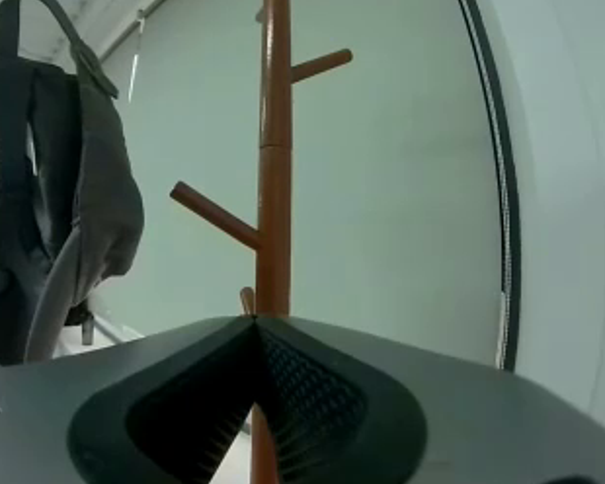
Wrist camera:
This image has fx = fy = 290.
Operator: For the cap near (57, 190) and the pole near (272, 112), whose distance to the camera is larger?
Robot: The pole is more distant.
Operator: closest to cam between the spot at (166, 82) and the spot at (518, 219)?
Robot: Pretty sure it's the spot at (518, 219).
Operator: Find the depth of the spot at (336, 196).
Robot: Around 31 inches.
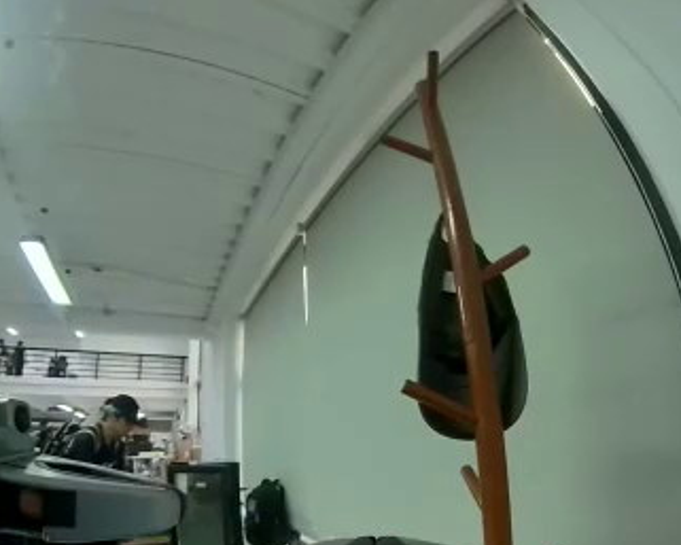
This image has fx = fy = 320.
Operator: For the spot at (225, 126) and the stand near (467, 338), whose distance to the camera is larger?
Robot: The spot at (225, 126) is more distant.
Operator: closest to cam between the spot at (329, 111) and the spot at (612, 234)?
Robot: Pretty sure it's the spot at (612, 234).
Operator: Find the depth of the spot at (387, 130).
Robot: Around 67 inches.
